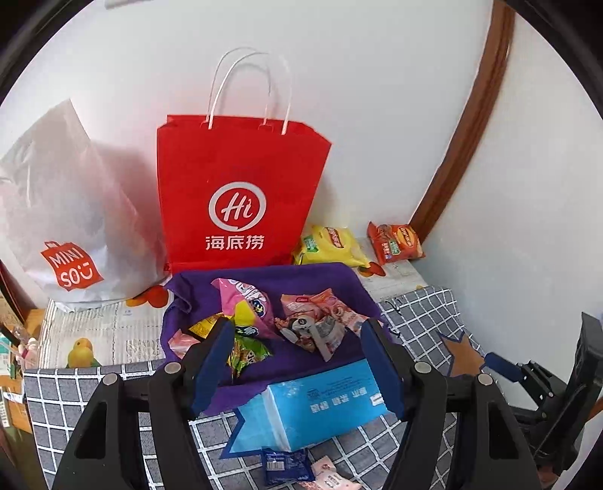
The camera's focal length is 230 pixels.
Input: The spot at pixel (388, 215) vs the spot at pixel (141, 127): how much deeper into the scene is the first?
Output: 0.375 metres
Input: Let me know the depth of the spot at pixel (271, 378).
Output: 0.295 metres
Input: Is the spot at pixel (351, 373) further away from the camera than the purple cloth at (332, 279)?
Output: No
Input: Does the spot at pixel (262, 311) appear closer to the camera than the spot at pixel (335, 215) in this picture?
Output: Yes
